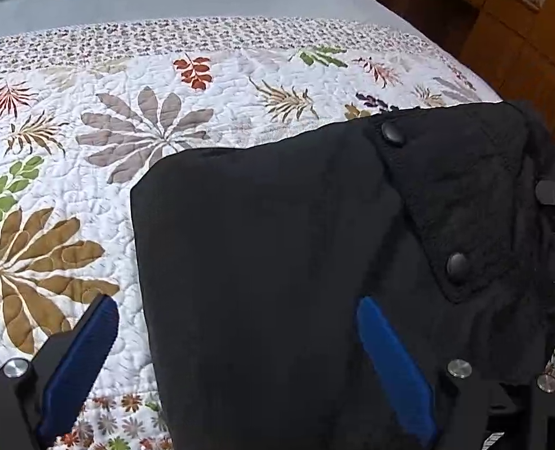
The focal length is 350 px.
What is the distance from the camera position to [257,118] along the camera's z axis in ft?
1.321

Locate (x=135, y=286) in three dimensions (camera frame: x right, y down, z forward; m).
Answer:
(-0.103, 0.046, 0.237)

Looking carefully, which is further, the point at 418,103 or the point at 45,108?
the point at 418,103

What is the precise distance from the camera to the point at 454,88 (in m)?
0.599

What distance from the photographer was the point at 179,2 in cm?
62.4

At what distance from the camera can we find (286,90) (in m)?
0.453

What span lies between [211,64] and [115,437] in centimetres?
47.8

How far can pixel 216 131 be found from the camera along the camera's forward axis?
14.82 inches

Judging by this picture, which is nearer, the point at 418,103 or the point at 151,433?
the point at 151,433

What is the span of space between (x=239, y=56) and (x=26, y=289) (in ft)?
1.472

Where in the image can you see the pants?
(292,289)

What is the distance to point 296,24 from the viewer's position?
24.76 inches

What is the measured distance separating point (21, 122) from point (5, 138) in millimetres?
34

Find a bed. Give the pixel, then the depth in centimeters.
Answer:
(21, 154), 28.7 centimeters

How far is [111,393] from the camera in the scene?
0.183m

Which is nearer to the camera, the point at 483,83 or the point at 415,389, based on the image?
the point at 415,389

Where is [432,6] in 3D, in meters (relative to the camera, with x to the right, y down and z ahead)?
(1.078, -1.415, 1.799)

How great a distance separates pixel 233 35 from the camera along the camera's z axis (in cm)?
54.6

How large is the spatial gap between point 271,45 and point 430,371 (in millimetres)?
580
